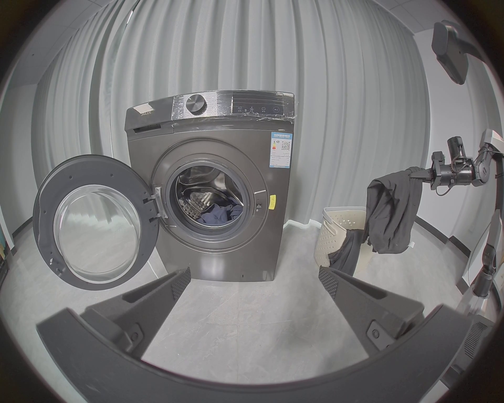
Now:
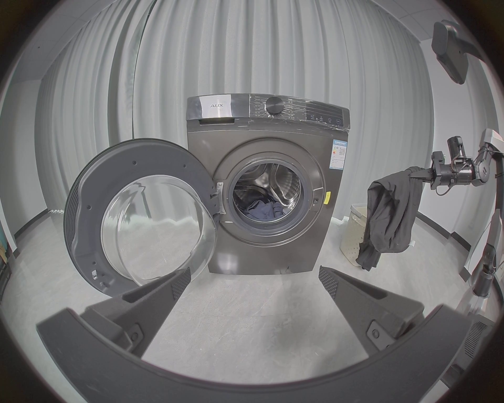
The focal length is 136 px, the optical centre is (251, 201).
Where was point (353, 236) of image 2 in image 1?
[324, 243]
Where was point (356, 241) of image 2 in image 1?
[325, 250]
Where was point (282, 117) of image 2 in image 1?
[204, 115]
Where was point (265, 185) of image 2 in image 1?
[224, 187]
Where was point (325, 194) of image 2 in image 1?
[268, 197]
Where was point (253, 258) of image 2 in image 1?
[203, 263]
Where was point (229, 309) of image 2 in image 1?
[178, 312]
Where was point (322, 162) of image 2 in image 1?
[259, 161]
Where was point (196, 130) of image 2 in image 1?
[133, 138]
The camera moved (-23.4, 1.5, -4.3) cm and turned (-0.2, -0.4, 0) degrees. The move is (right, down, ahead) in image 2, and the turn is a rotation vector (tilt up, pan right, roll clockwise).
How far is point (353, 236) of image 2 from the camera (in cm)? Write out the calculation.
Match in image 1: (324, 243)
Lens distortion: too large to triangulate
Depth by eye: about 73.5 cm
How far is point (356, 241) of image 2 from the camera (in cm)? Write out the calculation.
Match in image 1: (325, 250)
Lens distortion: too large to triangulate
Depth by eye: about 70.7 cm
